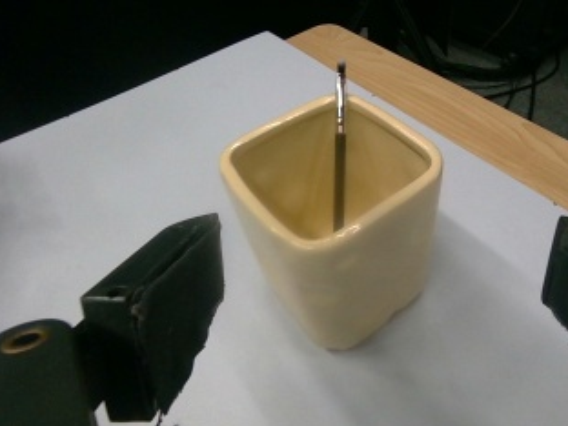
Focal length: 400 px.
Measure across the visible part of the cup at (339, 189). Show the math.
True span ≈ 12.4 cm
Endpoints: (298, 110), (401, 308)
Apparent span = √((401 − 298)² + (308 − 110)²) = 223 px
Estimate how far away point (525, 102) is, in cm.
140.6
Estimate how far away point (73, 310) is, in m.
0.264
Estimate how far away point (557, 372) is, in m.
0.218
